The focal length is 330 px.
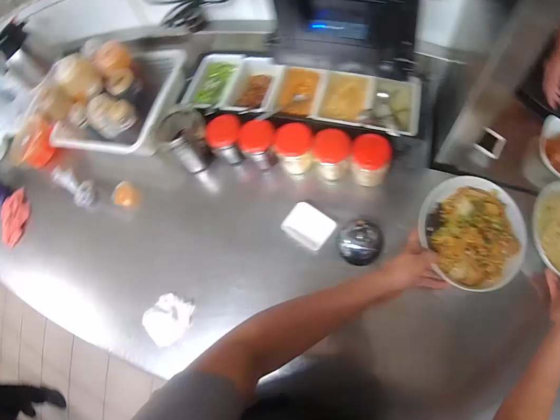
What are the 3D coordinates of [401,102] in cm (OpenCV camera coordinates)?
(23.4, -21.8, 59.0)

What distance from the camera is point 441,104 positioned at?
578 millimetres

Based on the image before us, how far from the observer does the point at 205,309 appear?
1.936 feet

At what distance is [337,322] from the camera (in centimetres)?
39.3

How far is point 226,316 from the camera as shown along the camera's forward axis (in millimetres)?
575

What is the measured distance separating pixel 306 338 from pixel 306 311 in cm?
3.6

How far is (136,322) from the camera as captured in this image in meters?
0.590

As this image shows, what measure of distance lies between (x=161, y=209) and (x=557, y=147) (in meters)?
0.873

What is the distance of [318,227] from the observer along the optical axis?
561 mm

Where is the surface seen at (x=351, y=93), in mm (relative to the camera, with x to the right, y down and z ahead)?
(130, -223, 584)

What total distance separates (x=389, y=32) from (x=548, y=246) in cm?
48.0

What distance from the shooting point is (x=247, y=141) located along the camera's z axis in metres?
0.588

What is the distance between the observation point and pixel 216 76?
0.661m

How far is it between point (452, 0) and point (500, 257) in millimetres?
455

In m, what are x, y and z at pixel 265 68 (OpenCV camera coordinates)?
(-0.039, -0.295, 0.637)

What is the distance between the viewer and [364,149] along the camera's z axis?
0.528m
